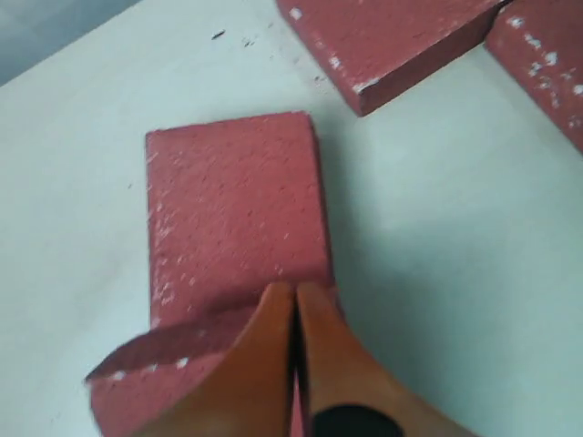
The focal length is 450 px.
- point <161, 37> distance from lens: 39 cm
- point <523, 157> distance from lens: 32 cm
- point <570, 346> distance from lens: 29 cm
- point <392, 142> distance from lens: 34 cm
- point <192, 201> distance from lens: 29 cm
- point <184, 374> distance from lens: 19 cm
